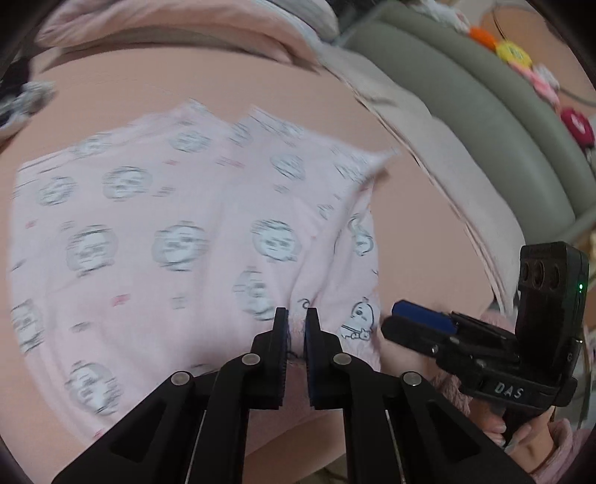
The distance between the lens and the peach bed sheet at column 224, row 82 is 12.2 in.
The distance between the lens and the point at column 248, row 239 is 7.6 in.
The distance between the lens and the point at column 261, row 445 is 4.8 in.
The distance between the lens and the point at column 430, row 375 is 8.2 in.
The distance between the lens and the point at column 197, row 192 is 7.6 in.
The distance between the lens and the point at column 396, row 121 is 20.4 in.
